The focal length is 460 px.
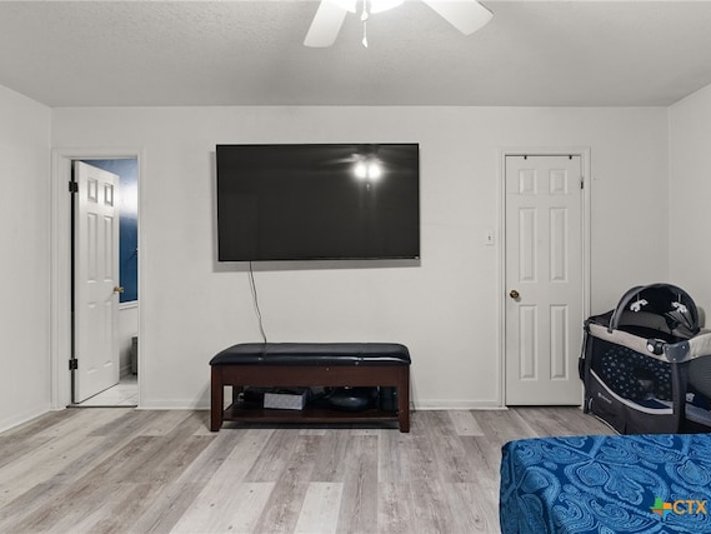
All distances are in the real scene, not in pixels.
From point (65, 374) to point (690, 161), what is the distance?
207 inches

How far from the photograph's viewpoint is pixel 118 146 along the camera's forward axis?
3735 millimetres

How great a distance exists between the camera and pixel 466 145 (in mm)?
3719

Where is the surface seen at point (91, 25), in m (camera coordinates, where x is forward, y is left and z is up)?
(2.46, 1.42, 1.30)

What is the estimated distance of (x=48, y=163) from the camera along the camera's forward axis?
3.72 m

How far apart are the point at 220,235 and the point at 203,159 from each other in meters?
0.68

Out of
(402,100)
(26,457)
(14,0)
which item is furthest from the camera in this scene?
(402,100)

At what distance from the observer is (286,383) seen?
321 centimetres

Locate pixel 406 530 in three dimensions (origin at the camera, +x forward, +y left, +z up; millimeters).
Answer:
(1988, -224, -1152)

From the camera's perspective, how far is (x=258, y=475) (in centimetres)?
255

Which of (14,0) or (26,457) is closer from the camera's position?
(14,0)

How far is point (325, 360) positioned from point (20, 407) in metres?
2.35

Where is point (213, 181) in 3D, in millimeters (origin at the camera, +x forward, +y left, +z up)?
(3726, 1164, 694)

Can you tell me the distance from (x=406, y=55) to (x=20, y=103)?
2.91m

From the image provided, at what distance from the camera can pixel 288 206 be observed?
3577 millimetres

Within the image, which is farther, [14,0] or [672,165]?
[672,165]

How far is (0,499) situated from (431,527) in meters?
2.12

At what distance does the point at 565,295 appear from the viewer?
147 inches

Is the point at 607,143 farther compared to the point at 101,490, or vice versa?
the point at 607,143

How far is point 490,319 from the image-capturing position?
12.2ft

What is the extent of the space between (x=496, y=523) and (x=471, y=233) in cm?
223

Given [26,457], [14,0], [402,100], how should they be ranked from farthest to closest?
1. [402,100]
2. [26,457]
3. [14,0]

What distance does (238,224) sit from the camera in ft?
11.8
